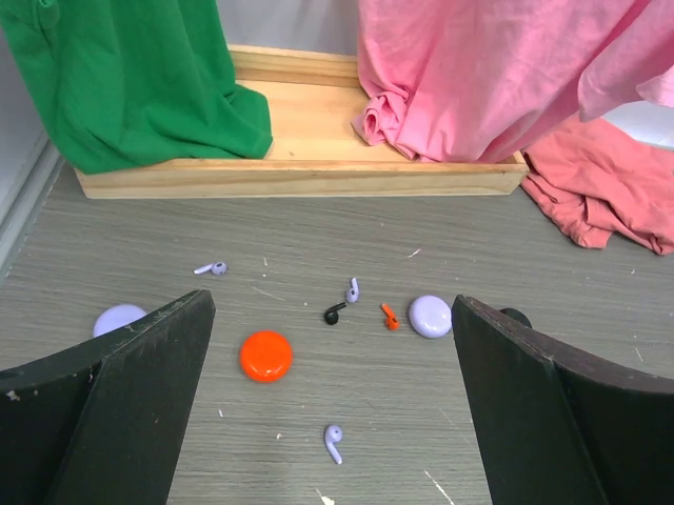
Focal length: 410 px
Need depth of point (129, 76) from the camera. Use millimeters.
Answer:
approximately 408 millimeters
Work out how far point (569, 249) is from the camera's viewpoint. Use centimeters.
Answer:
approximately 58.7 centimeters
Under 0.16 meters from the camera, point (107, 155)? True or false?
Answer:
false
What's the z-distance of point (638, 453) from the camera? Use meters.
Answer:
approximately 0.060 meters
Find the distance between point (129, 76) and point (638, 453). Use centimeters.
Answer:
approximately 47.7 centimeters
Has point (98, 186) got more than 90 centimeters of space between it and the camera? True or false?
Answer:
false
